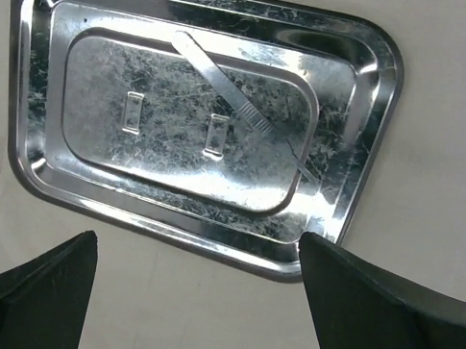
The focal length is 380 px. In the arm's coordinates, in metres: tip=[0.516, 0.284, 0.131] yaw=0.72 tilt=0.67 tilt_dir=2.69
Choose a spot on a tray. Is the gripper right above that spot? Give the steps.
Tray: at (205, 118)
Where the gripper would land: (247, 177)
Gap right in the picture ≈ -0.028 m
Gap up in the picture ≈ 0.036 m
Picture right, in the arm's axes = (cos(yaw), sin(yaw)) = (cos(0.72), sin(0.72)) = (0.752, 0.659)
Picture up, in the arm's axes = (-sin(yaw), cos(yaw)) = (-0.659, 0.752)
Move = gap right · picture right + gap up · picture up = -0.028 · (0.752, 0.659) + 0.036 · (-0.659, 0.752) = (-0.045, 0.009) m
Goal = tip + move = (0.516, 0.284) + (-0.045, 0.009) = (0.471, 0.293) m
Distance to move = √((-0.045)² + 0.009²) = 0.046 m
Lined up (within 0.02 m)? 0.046 ≥ 0.02, so no
